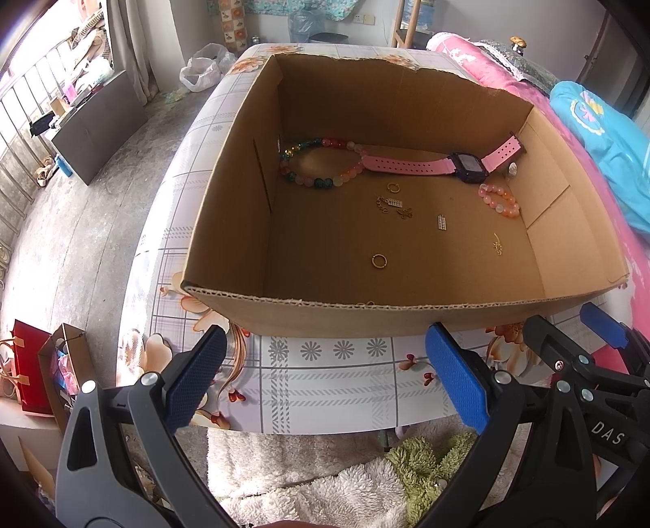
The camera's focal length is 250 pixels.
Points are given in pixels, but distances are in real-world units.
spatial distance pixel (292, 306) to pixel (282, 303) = 0.4 cm
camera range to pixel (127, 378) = 14.7 cm
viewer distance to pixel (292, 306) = 7.9 cm
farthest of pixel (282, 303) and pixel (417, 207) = Pixel (417, 207)
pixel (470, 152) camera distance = 25.9 cm
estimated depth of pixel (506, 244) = 21.9 cm
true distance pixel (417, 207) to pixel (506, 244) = 11.2 cm
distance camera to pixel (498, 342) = 17.9 cm
